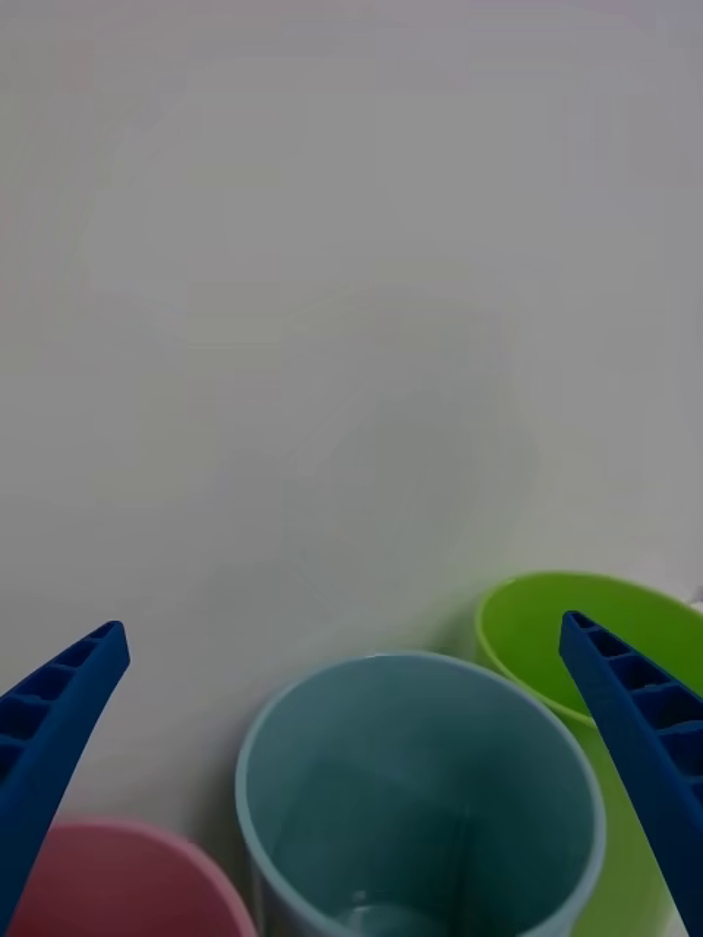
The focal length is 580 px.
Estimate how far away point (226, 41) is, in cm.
21.4
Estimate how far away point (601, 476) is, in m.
0.483
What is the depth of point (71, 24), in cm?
18.2
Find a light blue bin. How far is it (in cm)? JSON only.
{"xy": [423, 798], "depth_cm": 35.1}
